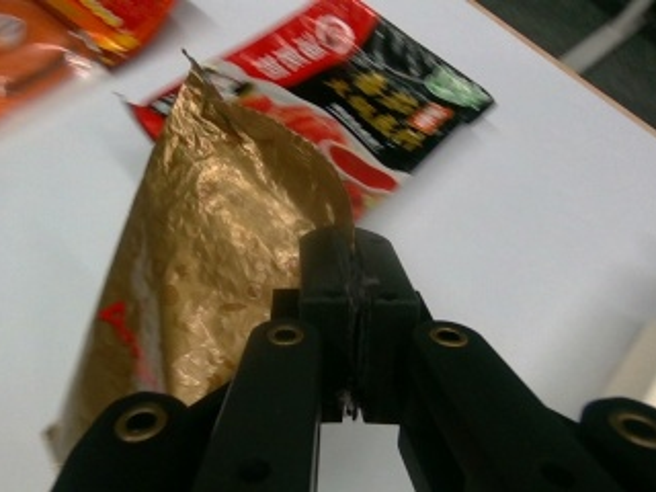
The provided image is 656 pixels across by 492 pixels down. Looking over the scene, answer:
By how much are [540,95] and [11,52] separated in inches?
14.90

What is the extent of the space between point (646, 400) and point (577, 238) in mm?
127

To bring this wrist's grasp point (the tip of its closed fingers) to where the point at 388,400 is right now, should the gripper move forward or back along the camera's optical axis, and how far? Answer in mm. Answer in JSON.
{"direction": "back", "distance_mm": 31}

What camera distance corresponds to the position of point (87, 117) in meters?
0.279

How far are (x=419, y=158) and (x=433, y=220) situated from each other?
0.133ft

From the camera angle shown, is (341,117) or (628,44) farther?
(628,44)

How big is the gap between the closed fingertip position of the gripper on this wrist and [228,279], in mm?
37

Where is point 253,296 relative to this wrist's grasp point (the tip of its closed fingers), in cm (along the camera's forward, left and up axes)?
(1.7, 2.3, -0.8)

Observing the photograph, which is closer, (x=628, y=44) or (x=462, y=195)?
(x=462, y=195)

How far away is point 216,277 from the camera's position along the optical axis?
0.444 ft

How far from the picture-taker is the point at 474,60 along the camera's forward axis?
36.6 cm

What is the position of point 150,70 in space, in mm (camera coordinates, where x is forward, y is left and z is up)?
(305, 125, 124)

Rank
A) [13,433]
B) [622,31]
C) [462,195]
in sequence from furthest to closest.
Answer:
[622,31], [462,195], [13,433]

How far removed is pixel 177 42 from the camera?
12.61 inches

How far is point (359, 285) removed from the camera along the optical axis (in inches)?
3.35

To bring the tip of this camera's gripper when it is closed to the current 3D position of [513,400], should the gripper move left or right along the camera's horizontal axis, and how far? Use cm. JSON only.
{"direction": "right", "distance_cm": 2.3}

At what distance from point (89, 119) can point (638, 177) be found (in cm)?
38.8

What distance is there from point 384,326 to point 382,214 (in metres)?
0.214

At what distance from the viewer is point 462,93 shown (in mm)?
309

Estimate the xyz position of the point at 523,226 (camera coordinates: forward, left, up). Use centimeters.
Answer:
(30.3, -12.9, 1.3)

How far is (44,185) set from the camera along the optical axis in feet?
0.833

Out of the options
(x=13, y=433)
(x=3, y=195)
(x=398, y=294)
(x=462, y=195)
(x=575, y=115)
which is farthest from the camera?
(x=575, y=115)

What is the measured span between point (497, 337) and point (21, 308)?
0.864 feet

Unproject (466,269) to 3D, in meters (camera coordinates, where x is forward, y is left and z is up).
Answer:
(0.282, -0.085, -0.015)

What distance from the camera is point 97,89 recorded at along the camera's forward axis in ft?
0.950

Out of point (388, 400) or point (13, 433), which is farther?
point (13, 433)

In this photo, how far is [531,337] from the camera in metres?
0.270
